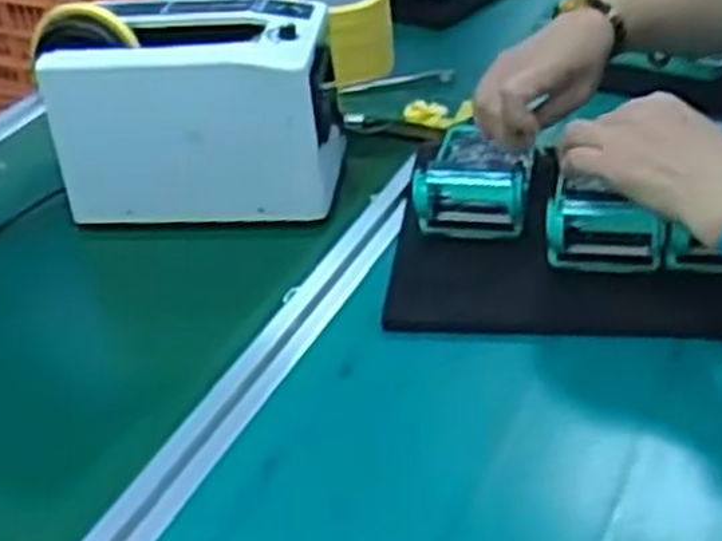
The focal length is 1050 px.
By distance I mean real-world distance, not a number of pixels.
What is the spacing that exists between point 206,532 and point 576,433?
235 mm

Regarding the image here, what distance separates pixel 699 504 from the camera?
591 mm

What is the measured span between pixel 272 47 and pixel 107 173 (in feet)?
0.55

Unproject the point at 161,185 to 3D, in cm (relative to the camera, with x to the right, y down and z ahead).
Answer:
(-16.0, -6.8, 83.9)

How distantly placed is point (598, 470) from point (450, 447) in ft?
0.30

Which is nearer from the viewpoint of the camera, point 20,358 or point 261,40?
point 261,40

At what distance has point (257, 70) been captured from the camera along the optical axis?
2.578ft

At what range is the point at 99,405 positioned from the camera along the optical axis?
3.193 feet

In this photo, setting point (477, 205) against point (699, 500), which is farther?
point (477, 205)

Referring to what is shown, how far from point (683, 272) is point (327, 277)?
0.26 metres

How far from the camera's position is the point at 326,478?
634 mm

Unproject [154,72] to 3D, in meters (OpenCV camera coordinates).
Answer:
(-0.155, -0.148, 0.785)

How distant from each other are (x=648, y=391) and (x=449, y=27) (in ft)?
2.02

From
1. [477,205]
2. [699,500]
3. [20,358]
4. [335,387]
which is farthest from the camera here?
[20,358]

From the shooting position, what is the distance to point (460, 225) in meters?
0.78

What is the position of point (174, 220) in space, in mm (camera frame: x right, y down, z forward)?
(-152, -41, 857)

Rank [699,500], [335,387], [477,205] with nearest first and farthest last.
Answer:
1. [699,500]
2. [335,387]
3. [477,205]

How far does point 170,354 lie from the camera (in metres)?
0.98

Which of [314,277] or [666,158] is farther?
[314,277]

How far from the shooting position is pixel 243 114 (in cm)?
79.9

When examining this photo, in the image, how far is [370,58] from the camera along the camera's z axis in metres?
1.03

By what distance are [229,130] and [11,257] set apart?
0.865 feet

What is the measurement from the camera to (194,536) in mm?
586
